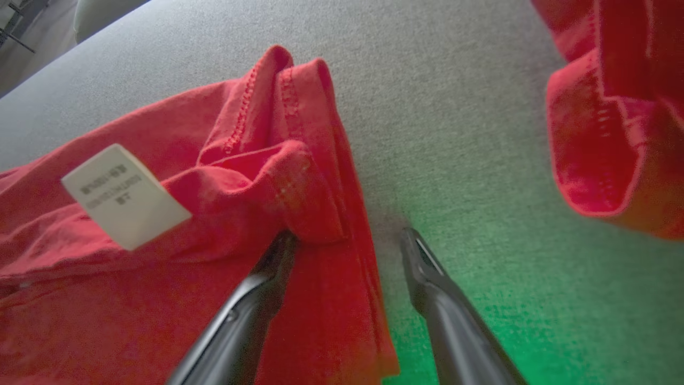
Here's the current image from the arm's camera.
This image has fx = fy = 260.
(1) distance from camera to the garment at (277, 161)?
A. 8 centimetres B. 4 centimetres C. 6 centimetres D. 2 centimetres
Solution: A. 8 centimetres
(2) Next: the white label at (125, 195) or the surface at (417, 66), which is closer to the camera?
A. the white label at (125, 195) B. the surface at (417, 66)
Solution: A. the white label at (125, 195)
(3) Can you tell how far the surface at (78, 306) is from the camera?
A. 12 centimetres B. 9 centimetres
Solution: A. 12 centimetres
